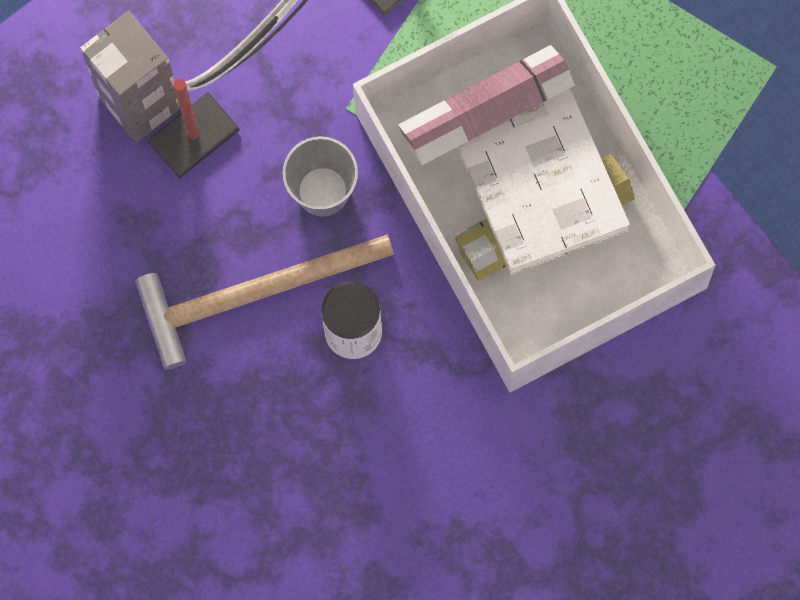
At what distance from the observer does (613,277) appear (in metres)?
3.762

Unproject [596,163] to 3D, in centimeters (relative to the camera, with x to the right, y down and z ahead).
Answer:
(22.4, -15.6, 370.1)

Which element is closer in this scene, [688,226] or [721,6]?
[688,226]

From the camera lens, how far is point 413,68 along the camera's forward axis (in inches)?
147.14

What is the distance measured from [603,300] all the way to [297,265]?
357 millimetres

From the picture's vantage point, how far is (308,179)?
3.792 m

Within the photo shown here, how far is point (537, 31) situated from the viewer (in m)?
3.828

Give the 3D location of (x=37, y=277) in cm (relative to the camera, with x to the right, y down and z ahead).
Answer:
(-42.2, -2.6, 377.5)

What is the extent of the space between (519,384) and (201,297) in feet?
1.249

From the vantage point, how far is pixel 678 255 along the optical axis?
3.767 metres

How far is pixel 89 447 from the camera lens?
373.1cm

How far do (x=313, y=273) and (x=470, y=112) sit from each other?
10.44 inches

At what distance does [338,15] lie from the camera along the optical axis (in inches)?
151.17

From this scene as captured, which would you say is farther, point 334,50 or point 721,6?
point 721,6

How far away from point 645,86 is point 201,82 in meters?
0.541

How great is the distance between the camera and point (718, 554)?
12.122 ft

